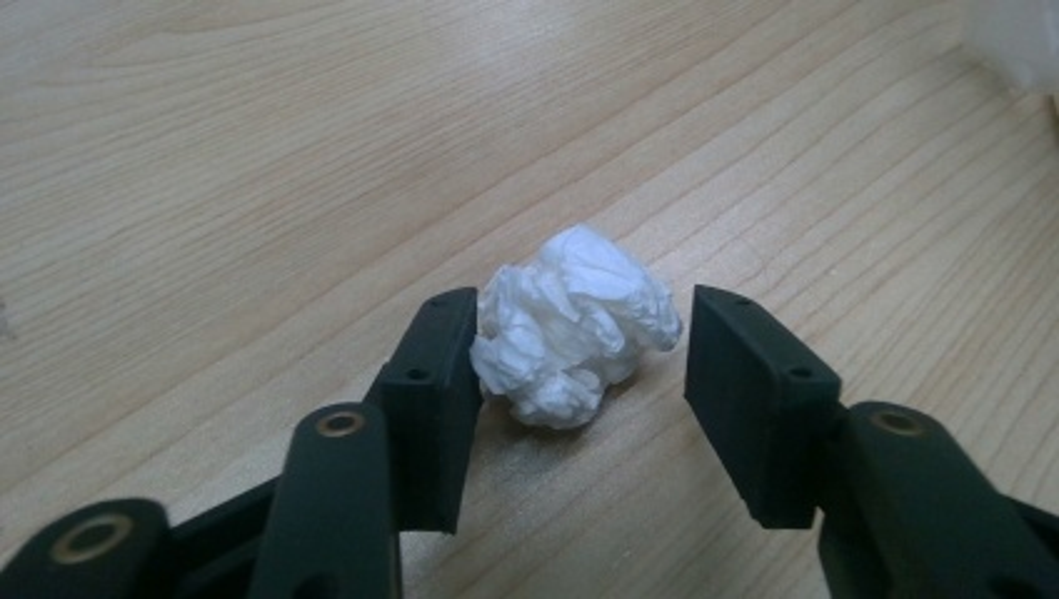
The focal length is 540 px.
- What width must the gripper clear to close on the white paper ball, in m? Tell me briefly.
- The real-world width of the white paper ball is close to 0.031 m.
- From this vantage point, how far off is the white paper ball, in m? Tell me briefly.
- The white paper ball appears at a camera distance of 0.087 m.
